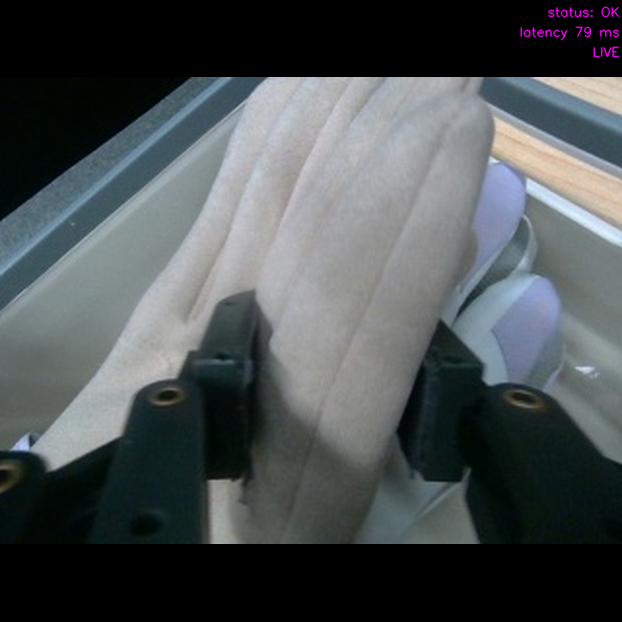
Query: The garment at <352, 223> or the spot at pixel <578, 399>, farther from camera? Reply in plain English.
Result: Looks like the spot at pixel <578, 399>.
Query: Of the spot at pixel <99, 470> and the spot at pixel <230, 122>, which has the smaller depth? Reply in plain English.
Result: Going with the spot at pixel <99, 470>.
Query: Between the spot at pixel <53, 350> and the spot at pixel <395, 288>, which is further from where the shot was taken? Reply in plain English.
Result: The spot at pixel <53, 350> is farther.
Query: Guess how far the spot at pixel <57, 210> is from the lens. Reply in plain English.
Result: Around 5.9 inches.
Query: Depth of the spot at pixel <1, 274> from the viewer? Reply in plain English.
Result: The camera is 5.7 inches from the spot at pixel <1, 274>.
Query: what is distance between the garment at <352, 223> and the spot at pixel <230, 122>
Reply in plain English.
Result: 4.3 inches
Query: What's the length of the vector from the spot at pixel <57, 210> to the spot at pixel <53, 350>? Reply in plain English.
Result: Estimated: 2.5 inches.
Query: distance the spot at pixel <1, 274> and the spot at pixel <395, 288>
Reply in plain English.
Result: My estimate is 5.7 inches.
